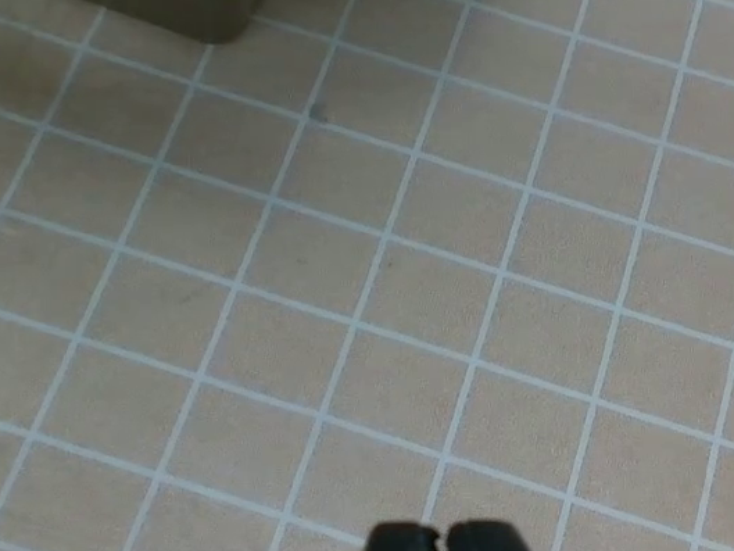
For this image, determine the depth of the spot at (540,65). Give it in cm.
53.3 cm or so.
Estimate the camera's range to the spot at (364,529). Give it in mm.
That's 450 mm.
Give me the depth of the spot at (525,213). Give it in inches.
It's 19.9 in away.
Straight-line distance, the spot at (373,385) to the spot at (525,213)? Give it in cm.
roughly 9.6 cm
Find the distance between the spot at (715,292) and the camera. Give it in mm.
Roughly 495 mm.
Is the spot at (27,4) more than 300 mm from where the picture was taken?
yes
